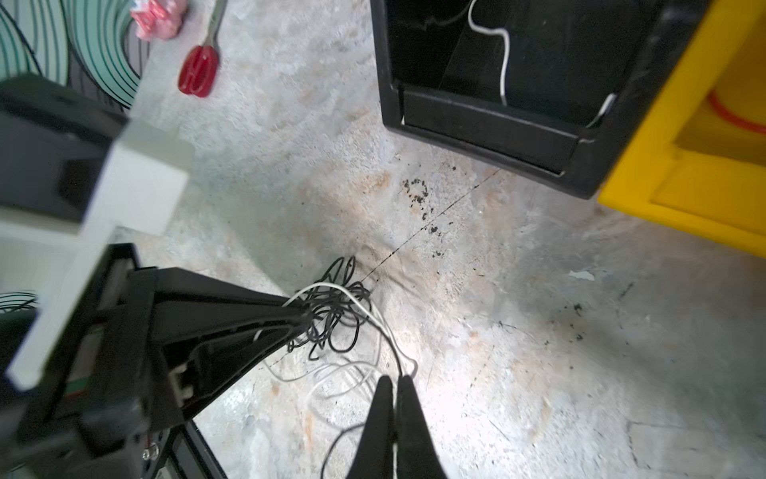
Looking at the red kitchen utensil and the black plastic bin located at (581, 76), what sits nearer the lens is the black plastic bin.
